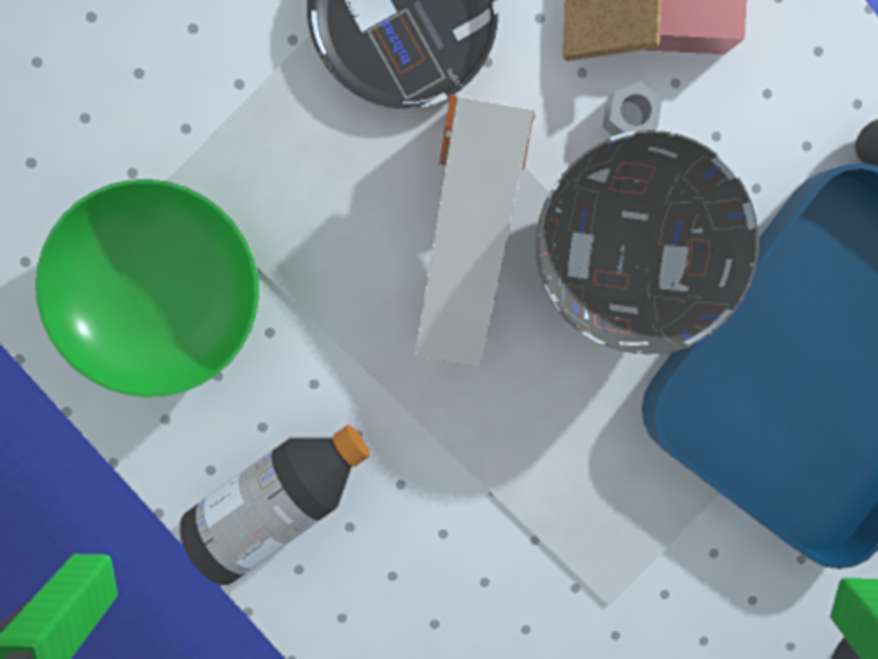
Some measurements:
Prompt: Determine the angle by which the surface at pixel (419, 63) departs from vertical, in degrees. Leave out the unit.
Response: 90

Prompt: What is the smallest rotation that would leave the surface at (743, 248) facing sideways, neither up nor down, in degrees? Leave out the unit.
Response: 5

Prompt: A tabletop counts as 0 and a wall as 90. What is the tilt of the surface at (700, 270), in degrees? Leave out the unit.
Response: 52

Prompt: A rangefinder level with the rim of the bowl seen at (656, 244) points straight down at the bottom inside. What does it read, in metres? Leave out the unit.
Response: 0.069

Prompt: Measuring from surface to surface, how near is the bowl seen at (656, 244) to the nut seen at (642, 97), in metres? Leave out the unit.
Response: 0.023

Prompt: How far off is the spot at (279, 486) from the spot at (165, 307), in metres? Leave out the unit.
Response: 0.170

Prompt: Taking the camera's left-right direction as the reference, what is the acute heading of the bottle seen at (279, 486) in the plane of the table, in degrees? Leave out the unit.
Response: 36

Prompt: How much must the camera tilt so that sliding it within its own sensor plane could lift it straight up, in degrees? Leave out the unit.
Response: 86

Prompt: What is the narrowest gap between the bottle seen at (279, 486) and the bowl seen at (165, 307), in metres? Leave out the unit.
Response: 0.070

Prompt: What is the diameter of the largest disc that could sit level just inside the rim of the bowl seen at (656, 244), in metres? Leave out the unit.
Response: 0.151

